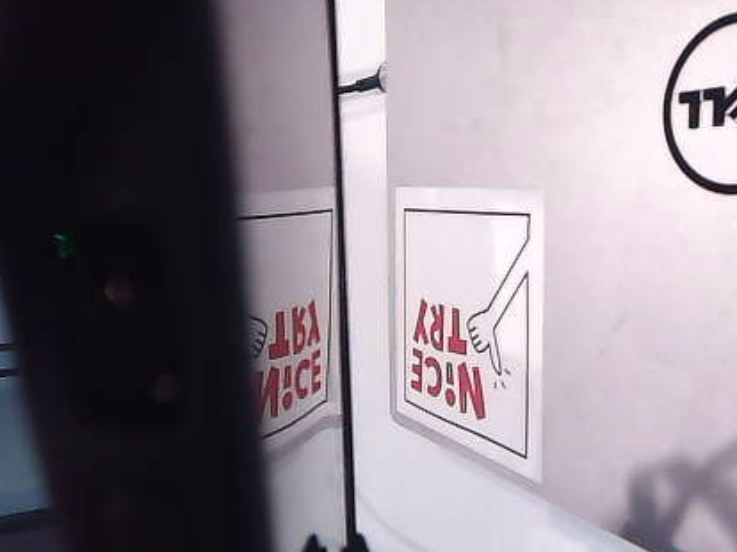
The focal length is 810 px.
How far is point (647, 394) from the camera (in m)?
0.209
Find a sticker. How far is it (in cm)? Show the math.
Location: (469, 243)
Edges: (469, 189), (469, 447)
Apparent span = 447 − 189 = 258 px
Real span ≈ 9.0 cm
Distance = focal length × real span ÷ apparent span = 810 × 9.0 ÷ 258 = 28.3 cm
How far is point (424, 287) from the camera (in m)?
0.304
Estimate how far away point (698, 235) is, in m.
0.192
